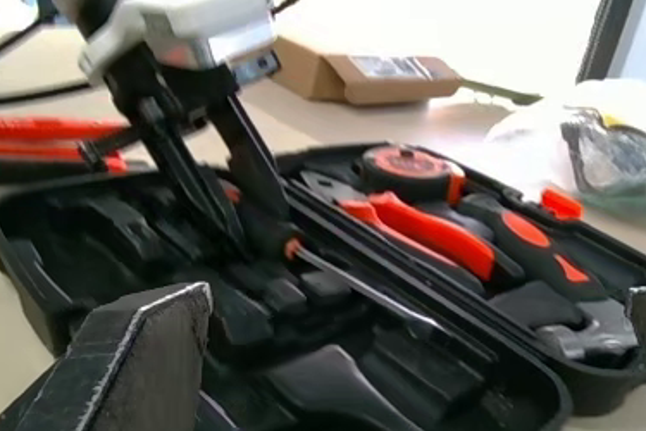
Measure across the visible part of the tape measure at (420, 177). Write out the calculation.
Real size: about 6.5 cm
Edges: (363, 163), (461, 188)
Size in pixels = sqrt((461 - 363)^2 + (188 - 163)^2) = 101 px
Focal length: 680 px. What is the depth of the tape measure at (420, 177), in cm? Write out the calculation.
Depth = focal length * real size / size in pixels = 680 * 6.5 / 101 = 43.8 cm
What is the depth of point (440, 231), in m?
0.367
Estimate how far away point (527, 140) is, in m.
0.547
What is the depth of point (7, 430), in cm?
6.0
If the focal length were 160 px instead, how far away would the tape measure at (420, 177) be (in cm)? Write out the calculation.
Depth = focal length * real size / size in pixels = 160 * 6.5 / 101 = 10.3 cm
